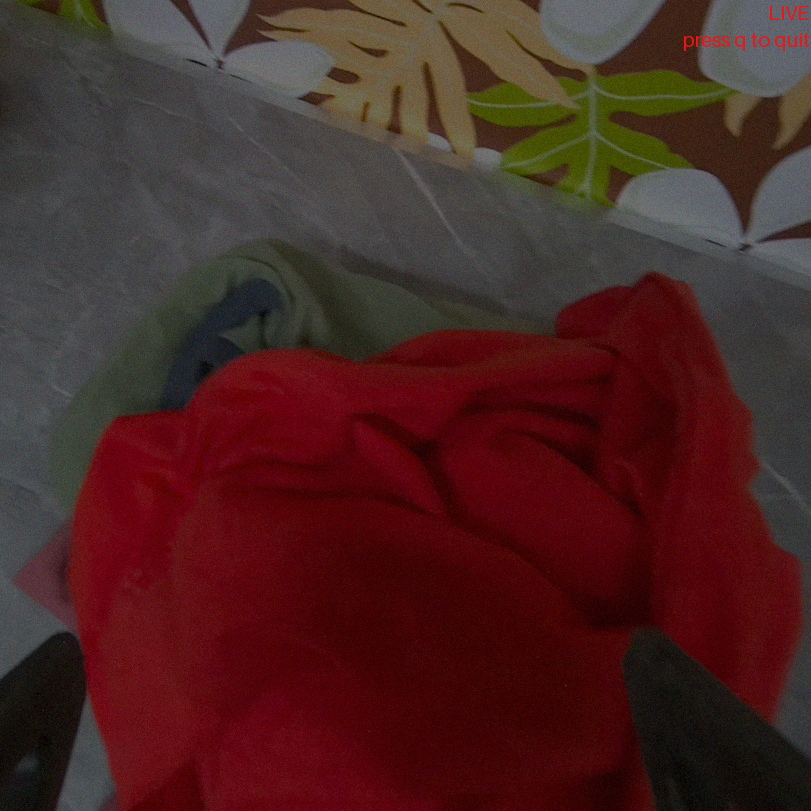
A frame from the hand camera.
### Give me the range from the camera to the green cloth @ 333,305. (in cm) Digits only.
25

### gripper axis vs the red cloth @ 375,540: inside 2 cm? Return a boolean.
false

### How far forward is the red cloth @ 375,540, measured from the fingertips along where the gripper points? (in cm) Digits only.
6

